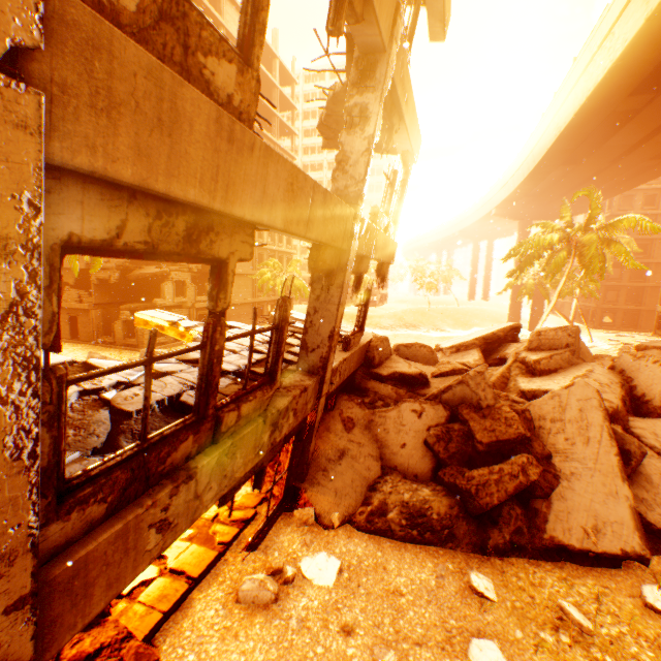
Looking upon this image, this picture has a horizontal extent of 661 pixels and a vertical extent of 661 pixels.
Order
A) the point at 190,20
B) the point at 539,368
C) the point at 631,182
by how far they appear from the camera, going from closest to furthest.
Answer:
the point at 190,20 → the point at 539,368 → the point at 631,182

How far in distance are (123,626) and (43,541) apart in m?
3.31

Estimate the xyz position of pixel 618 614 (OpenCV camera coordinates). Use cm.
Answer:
(418, 412, 480)

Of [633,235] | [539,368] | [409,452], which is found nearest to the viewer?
[409,452]

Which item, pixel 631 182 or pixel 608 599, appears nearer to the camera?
pixel 608 599

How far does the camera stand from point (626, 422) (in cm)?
861

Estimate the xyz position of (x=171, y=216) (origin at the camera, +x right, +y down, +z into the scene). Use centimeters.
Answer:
(-110, -79, 228)

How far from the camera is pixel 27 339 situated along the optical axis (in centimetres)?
148

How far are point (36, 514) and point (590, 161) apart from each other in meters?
38.2

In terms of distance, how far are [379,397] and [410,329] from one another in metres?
45.8

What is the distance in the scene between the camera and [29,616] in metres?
1.83

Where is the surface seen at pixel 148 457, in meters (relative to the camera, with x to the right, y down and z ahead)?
(-1.47, 1.02, 2.66)

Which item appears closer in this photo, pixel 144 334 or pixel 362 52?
pixel 362 52

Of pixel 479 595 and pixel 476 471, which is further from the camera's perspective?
pixel 476 471

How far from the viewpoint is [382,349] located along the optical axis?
10250 millimetres

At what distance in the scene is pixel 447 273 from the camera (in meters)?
66.1

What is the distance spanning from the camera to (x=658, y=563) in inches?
223

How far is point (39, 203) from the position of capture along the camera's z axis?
4.59 feet

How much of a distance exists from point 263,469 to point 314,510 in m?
1.95

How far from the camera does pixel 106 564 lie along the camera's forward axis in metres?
2.37

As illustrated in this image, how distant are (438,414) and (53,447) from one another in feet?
23.2

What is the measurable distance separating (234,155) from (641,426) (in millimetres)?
11233

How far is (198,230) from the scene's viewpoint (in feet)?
8.36
